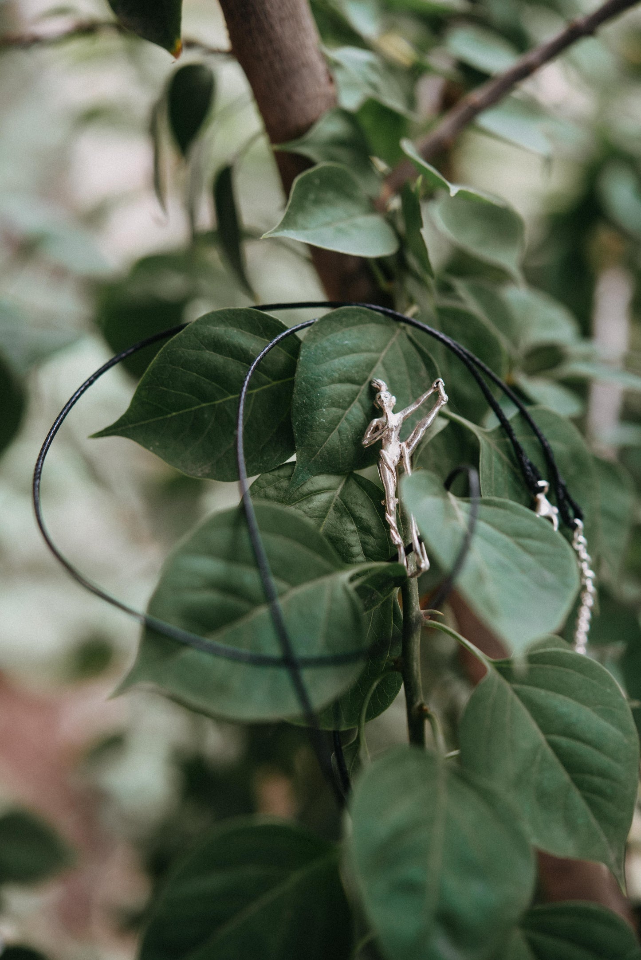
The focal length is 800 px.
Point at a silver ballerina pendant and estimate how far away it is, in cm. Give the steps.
Position in the image: (401, 458)
Edge pixels: (383, 381), (408, 575)
Apparent size = √((408 - 383)² + (575 - 381)²) = 196 px
Actual size ≈ 4.6 cm
Depth = focal length × actual size / apparent size = 800 × 4.6 / 196 = 18.8 cm
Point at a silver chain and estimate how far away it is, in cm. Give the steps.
Position in the image: (585, 589)
Edge pixels: (581, 520), (584, 652)
Apparent size = √((584 - 581)² + (652 - 520)²) = 132 px
Actual size ≈ 3.4 cm
Depth = focal length × actual size / apparent size = 800 × 3.4 / 132 = 20.6 cm
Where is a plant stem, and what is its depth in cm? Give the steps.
Position in the image: (412, 661)
Edge pixels: (408, 577), (418, 746)
Apparent size = √((418 - 408)² + (746 - 577)²) = 169 px
Actual size ≈ 3.7 cm
Depth = focal length × actual size / apparent size = 800 × 3.7 / 169 = 17.5 cm
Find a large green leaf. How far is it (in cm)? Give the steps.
Position in the image: (245, 618)
Edge pixels: (124, 682), (395, 565)
Apparent size = √((395 - 124)² + (682 - 565)²) = 295 px
Actual size ≈ 5.7 cm
Depth = focal length × actual size / apparent size = 800 × 5.7 / 295 = 15.5 cm
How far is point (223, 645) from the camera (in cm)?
15.2
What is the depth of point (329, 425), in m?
0.19
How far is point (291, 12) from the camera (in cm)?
21.3
